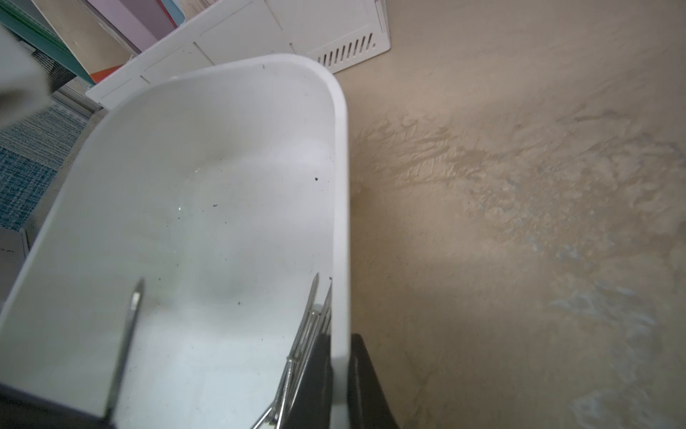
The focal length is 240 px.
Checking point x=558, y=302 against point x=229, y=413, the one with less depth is point x=558, y=302.
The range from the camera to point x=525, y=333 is 4.3 inches.
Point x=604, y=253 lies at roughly 4.3 inches from the camera.
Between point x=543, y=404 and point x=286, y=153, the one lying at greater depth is point x=286, y=153.
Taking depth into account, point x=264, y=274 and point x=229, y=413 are 2.8 inches apart.
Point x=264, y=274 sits 6.3 inches from the camera.
